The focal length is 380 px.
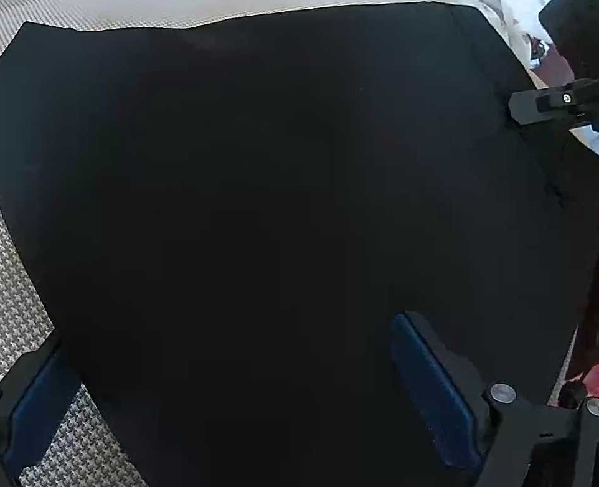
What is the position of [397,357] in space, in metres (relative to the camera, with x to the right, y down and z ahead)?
(0.030, 0.034, 0.110)

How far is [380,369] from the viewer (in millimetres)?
116

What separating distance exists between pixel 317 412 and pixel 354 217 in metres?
0.068

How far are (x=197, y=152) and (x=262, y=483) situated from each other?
10.5 cm

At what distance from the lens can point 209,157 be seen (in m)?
0.121

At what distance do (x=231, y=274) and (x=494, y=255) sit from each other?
0.370 feet

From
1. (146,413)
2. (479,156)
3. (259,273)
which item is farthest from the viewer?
(479,156)

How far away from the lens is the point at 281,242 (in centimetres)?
12.2

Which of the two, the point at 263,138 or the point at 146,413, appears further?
the point at 263,138

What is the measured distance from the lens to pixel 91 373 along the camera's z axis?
0.090m

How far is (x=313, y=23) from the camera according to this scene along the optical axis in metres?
0.167

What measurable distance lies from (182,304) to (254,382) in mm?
30

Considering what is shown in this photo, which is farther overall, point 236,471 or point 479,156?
point 479,156

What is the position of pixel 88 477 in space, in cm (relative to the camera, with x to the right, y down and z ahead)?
(-5.7, 7.1, 8.4)

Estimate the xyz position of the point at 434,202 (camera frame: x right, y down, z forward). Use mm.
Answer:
(56, -16, 152)

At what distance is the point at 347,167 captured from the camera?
5.62 inches

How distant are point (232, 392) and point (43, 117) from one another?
109 millimetres

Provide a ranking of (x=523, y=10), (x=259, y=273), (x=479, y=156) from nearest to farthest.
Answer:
(x=259, y=273) → (x=479, y=156) → (x=523, y=10)

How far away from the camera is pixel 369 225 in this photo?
5.38 inches

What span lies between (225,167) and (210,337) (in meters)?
0.055

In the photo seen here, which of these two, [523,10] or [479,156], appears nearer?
[479,156]

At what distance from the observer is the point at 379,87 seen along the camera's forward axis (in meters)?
0.166

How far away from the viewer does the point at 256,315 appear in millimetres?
111
